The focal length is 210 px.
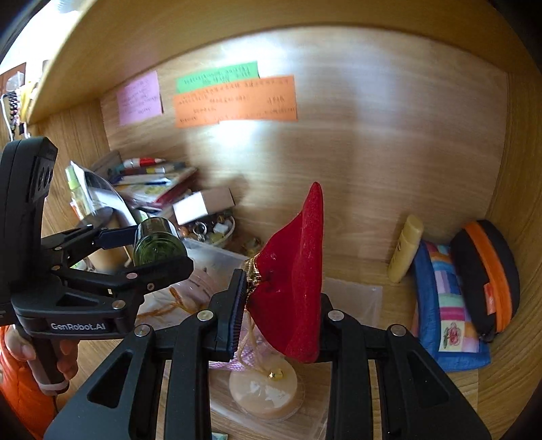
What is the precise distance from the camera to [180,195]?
330 millimetres

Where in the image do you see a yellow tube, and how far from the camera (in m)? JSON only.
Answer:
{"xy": [405, 249], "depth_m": 0.237}

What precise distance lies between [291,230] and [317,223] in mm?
34

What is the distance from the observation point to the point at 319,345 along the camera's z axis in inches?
2.60

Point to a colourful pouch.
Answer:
[447,305]

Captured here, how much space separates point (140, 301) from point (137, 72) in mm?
394

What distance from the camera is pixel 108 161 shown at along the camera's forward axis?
0.357 metres

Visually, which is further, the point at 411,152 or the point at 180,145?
the point at 180,145

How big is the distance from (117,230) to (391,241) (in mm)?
367

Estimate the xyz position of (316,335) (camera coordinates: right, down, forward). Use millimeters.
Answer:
(18, 40, 66)

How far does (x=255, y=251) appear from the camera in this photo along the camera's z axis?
35.8 centimetres

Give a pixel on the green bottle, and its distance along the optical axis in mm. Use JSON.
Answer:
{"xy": [159, 242], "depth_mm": 135}

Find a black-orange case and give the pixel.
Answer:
(488,274)

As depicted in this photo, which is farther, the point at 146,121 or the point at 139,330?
the point at 146,121

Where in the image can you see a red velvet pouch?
[295, 278]

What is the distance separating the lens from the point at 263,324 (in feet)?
0.325

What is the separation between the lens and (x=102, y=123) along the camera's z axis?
1.162 ft

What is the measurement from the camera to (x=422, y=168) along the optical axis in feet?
0.711

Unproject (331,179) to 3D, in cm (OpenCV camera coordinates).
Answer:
(9.0, -6.3, 27.9)

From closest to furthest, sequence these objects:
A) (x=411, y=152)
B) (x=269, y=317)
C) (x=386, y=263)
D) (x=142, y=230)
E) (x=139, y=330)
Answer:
(x=139, y=330), (x=269, y=317), (x=142, y=230), (x=411, y=152), (x=386, y=263)

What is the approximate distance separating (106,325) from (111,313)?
0.49 inches

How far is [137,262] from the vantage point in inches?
4.99

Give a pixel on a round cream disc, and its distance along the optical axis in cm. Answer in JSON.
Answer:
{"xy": [264, 393], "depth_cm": 12.0}
